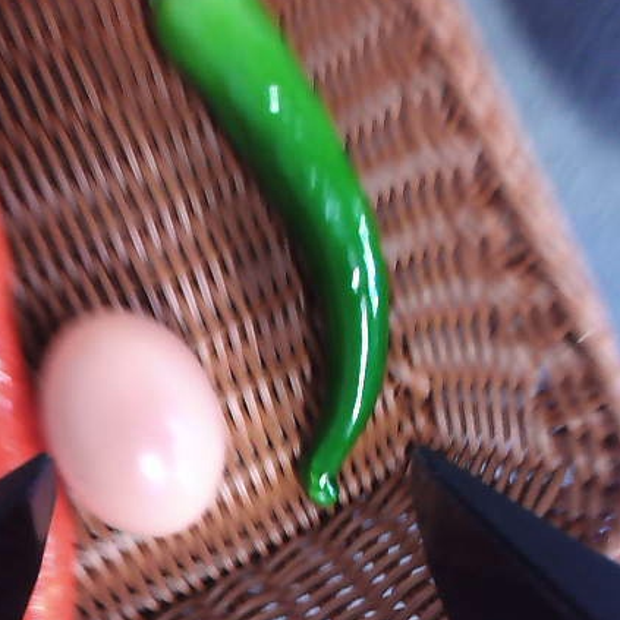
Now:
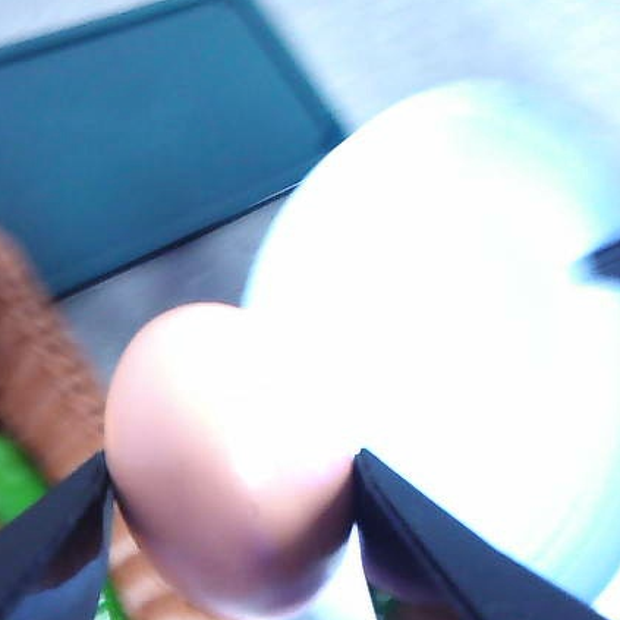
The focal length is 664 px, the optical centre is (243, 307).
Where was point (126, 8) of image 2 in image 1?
out of view
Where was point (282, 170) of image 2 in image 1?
out of view
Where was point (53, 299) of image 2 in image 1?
out of view
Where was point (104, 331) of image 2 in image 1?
out of view
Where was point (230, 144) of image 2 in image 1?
out of view
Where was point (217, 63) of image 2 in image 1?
out of view
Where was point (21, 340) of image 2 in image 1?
out of view
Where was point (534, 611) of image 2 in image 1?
on the gripper
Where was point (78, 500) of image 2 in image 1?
on the gripper
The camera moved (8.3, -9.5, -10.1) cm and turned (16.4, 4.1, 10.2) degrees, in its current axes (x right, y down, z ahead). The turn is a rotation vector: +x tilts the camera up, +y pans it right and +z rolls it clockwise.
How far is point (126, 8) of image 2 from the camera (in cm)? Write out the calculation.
In image 1: out of view, so can't triangulate
Depth by eye ≈ 47.3 cm
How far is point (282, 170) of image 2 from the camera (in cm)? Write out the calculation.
In image 1: out of view, so can't triangulate
Depth by eye ≈ 45.0 cm
